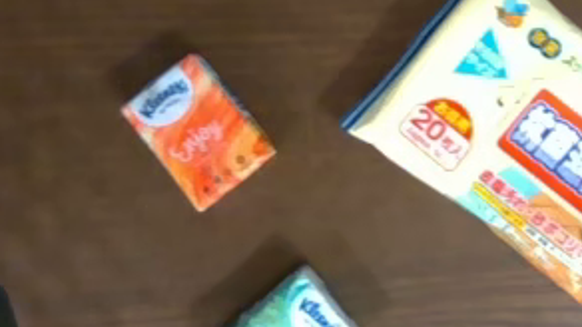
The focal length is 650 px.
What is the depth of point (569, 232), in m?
0.350
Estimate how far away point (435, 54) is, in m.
0.370
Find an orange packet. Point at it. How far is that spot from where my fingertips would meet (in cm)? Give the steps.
Where the fingertips would meet: at (334, 317), depth ≈ 9.5 cm
Orange packet: at (200, 130), depth ≈ 36.3 cm
Ahead = object depth - fingertip depth = 36.3 - 9.5 = 26.8 cm
Right of the fingertips ≈ -7.8 cm
Down from the fingertips ≈ -1.0 cm
Distance = sqrt(ahead^2 + right^2 + down^2) = sqrt(26.8^2 + (-7.8)^2 + (-1.0)^2) = 27.9 cm
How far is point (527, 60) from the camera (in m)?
0.363
